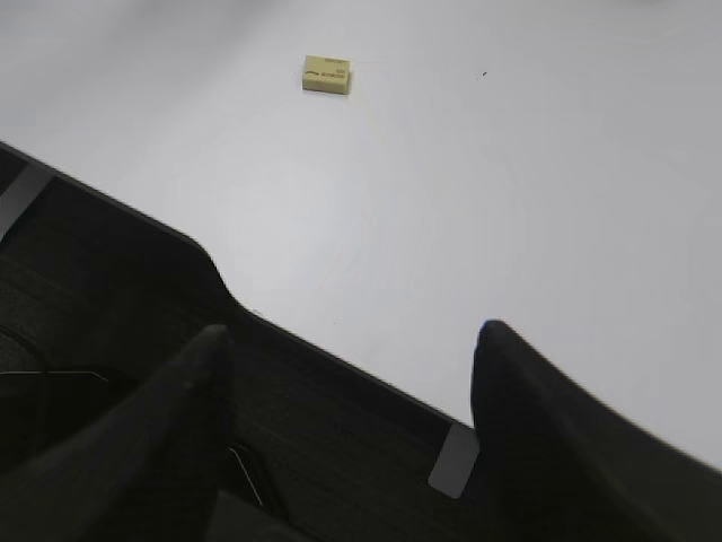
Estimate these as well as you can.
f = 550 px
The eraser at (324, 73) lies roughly 29.9 cm from the fingertips.
